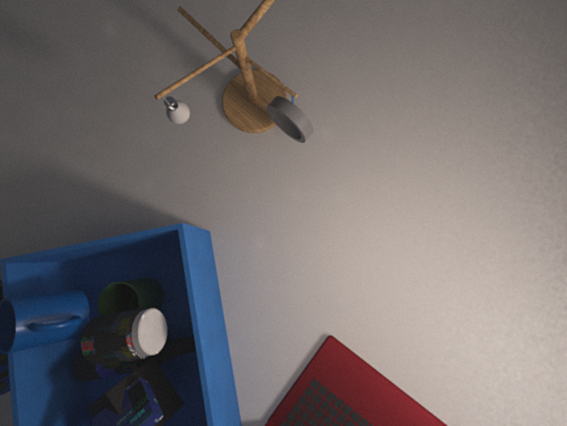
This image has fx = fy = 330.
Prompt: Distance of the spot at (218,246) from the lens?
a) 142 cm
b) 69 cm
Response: b) 69 cm

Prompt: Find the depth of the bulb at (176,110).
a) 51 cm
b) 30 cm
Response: a) 51 cm

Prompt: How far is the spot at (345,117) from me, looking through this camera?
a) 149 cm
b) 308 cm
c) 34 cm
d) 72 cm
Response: d) 72 cm

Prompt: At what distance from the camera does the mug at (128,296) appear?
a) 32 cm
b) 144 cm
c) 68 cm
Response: c) 68 cm

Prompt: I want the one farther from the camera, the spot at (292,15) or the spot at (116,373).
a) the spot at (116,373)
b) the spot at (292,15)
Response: b) the spot at (292,15)

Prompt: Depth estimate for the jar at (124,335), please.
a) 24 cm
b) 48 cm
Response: b) 48 cm

